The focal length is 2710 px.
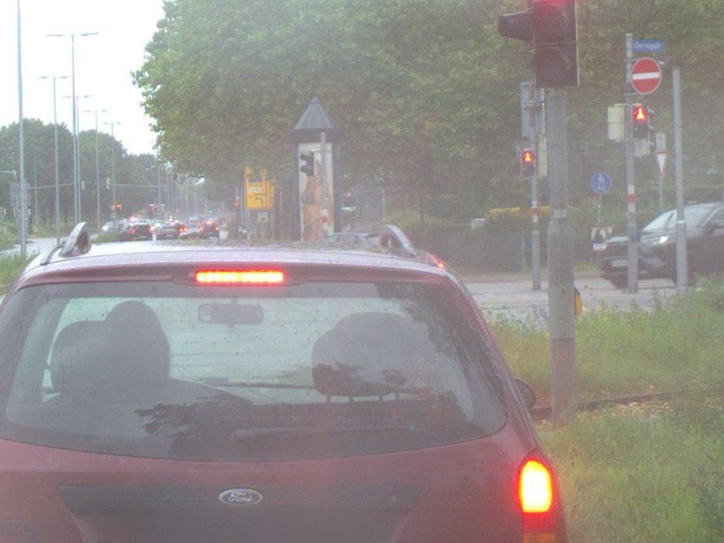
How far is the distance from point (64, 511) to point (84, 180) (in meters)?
0.74

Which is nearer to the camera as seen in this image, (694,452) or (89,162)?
(89,162)

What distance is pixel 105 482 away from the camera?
607cm

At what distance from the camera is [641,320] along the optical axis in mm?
24265

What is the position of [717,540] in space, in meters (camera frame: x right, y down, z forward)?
(1.37, 1.03, 10.55)

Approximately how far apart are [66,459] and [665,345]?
1532cm

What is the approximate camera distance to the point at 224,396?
615 centimetres

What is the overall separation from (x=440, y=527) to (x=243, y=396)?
53 centimetres

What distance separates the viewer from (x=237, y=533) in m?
6.09

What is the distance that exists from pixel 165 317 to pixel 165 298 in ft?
0.32

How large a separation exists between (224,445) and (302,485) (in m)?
0.20

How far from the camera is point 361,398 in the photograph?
20.2 feet

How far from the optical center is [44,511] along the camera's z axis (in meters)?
6.06

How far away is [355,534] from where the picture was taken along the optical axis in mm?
6085

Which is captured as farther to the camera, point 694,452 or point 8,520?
point 694,452

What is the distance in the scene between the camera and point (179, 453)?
19.9ft

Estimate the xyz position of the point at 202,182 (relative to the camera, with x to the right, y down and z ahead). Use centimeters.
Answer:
(-36, -20, 615)

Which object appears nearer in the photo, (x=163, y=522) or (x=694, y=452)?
(x=163, y=522)

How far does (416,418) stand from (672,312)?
19.9 meters

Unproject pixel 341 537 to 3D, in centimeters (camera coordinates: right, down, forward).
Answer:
(-5, 59, 608)

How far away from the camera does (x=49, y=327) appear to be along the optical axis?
613 cm
